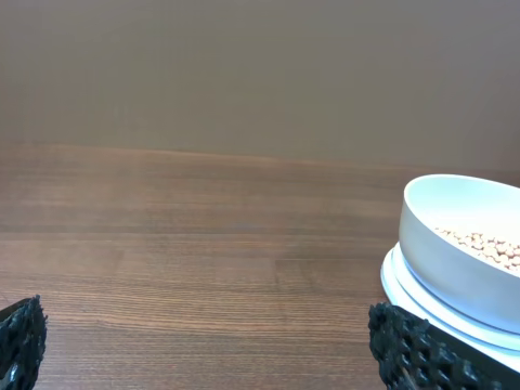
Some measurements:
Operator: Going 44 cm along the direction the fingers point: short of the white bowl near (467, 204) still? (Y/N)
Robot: N
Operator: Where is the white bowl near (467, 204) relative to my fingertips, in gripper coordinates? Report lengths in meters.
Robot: Shift 0.257 m right, 0.093 m down and 0.248 m forward.
